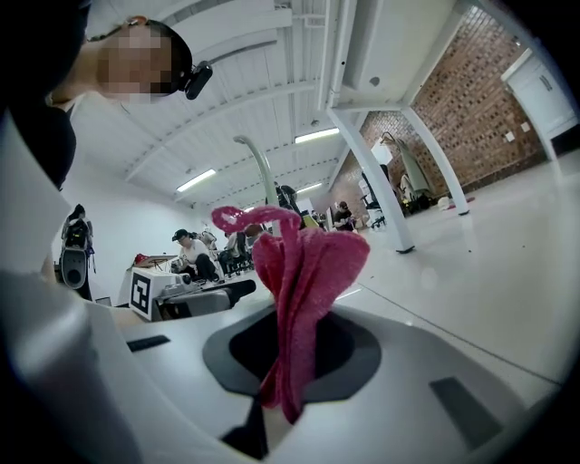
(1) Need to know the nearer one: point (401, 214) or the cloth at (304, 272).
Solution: cloth at (304, 272)
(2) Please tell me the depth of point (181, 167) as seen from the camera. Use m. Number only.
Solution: 2.64
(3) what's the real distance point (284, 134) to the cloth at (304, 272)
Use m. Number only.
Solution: 3.87
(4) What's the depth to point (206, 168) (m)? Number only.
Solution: 3.12
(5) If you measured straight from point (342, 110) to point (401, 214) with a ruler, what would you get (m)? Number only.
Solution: 0.52
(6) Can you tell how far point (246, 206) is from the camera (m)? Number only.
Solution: 6.02
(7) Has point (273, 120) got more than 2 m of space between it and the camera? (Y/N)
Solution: Y
